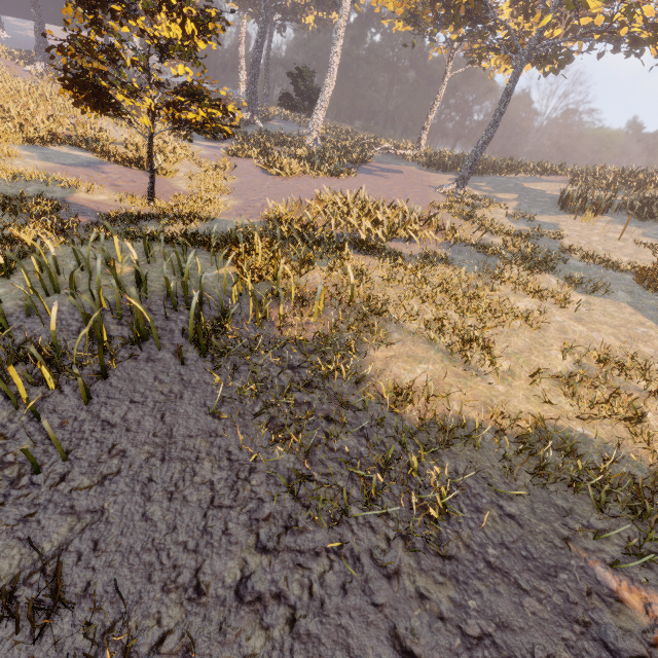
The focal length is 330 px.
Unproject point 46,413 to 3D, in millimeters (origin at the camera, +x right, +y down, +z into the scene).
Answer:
(-3874, 1164, 4516)

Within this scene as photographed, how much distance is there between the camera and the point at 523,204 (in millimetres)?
19406

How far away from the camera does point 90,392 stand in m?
4.91

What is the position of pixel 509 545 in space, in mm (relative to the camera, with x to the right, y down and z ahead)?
(2053, 2463, 3744)

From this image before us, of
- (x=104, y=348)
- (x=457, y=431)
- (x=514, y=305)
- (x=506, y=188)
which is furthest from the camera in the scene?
(x=506, y=188)

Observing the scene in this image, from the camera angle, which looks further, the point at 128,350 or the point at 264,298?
the point at 264,298

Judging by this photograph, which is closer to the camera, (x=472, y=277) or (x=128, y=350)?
(x=128, y=350)

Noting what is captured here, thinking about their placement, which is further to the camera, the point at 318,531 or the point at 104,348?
the point at 104,348

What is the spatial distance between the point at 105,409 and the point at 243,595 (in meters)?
3.16

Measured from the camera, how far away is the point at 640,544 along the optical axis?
151 inches

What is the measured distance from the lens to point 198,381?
17.6 ft

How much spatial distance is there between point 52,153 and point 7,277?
42.7 feet

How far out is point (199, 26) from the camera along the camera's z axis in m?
10.4

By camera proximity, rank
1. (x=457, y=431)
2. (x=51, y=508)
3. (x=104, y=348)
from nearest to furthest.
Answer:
(x=51, y=508) < (x=457, y=431) < (x=104, y=348)

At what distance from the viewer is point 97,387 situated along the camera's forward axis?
16.4 feet

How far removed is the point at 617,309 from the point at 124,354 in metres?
12.0

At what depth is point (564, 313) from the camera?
875cm

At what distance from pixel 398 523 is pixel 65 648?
3.11 m

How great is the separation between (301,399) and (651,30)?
76.2 ft

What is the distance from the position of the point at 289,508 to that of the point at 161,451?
5.97 ft

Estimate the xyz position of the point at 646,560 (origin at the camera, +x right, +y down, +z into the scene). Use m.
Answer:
(3.59, 2.63, 3.73)

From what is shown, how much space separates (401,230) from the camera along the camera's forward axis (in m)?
12.8

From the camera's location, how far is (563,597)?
3.37m
